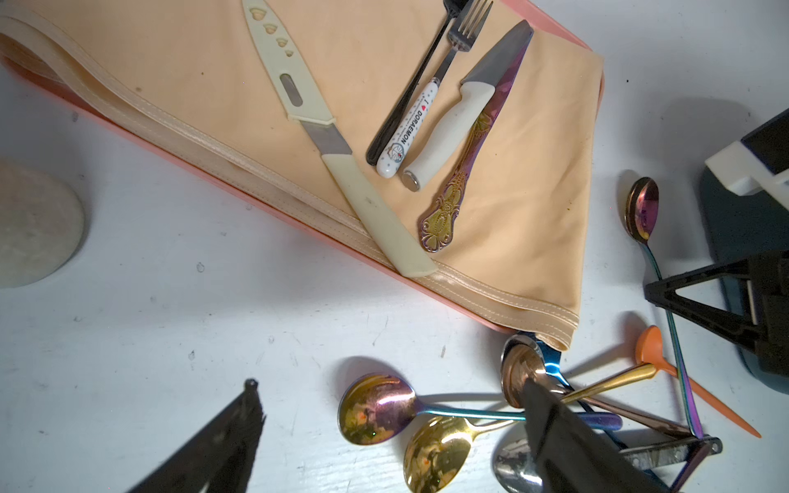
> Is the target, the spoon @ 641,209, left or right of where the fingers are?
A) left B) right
B)
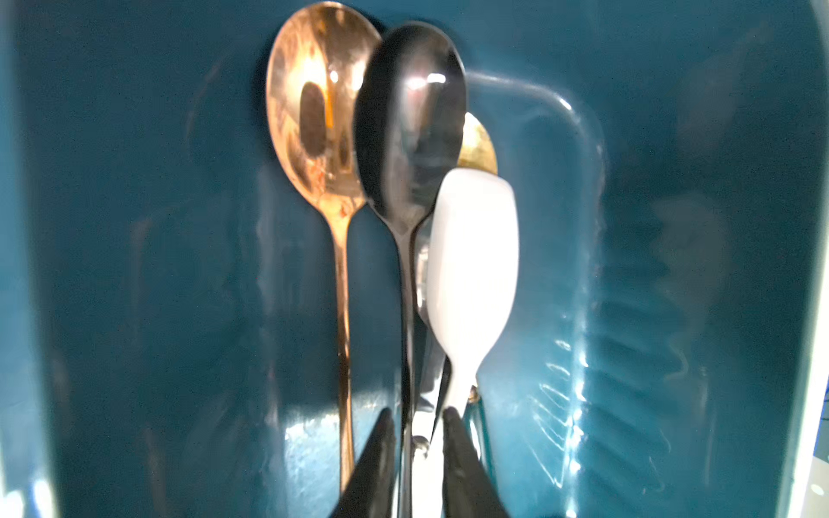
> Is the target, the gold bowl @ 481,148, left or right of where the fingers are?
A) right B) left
A)
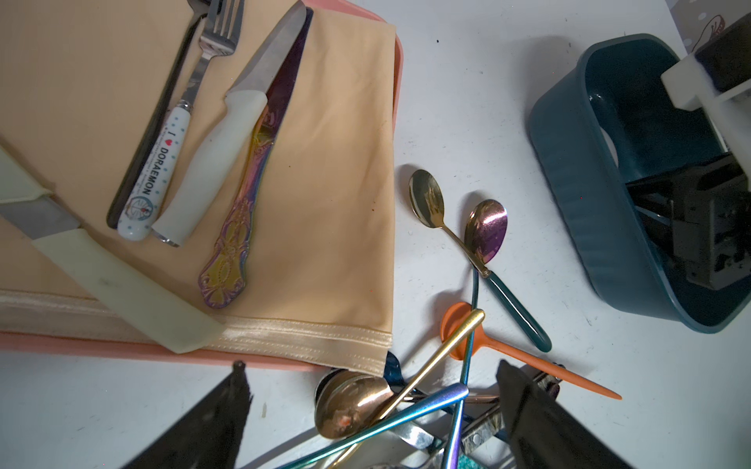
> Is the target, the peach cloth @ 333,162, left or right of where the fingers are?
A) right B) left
B)
